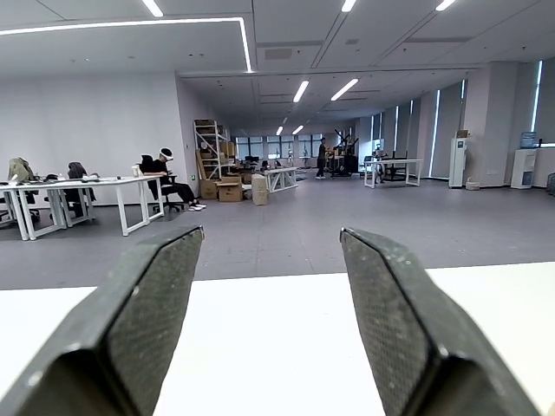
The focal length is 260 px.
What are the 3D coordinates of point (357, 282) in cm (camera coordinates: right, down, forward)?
(2.6, 2.0, 8.4)

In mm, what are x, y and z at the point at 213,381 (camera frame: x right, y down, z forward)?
(-61, 154, 254)

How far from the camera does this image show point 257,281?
17.61 inches

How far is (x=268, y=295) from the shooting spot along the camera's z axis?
15.73 inches

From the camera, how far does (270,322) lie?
0.337 metres

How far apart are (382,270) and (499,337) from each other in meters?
0.341

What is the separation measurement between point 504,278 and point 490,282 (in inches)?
1.31

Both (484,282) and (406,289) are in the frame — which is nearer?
(406,289)

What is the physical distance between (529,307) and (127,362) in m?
0.476

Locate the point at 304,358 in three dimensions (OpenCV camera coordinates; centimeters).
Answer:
(2.9, 14.5, 27.8)

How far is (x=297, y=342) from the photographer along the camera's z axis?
0.301 meters

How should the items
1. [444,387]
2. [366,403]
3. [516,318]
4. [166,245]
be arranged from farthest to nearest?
[516,318] > [366,403] > [166,245] > [444,387]

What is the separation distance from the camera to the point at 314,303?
14.81 inches

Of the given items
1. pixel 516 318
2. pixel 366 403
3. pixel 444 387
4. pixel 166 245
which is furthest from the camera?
pixel 516 318

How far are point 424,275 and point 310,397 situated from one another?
0.223 meters

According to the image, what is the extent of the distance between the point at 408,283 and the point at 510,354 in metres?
0.324

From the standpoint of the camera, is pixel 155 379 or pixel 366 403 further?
pixel 366 403

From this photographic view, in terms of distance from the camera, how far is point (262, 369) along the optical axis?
26.6 cm

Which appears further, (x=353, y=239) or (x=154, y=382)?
(x=353, y=239)

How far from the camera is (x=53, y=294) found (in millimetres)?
432

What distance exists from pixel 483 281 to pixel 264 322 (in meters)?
0.354

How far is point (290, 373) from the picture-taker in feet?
0.847

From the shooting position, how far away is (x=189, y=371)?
267 mm
